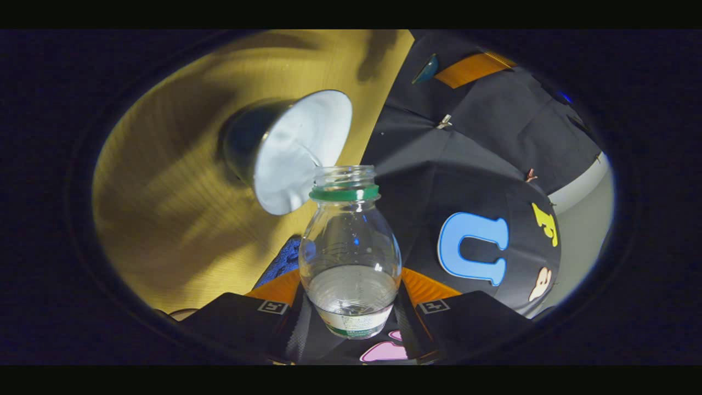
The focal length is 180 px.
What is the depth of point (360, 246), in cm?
9.0
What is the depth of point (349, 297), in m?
0.092
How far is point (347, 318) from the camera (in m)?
0.095
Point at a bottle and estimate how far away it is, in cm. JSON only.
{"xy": [349, 250], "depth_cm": 9.0}
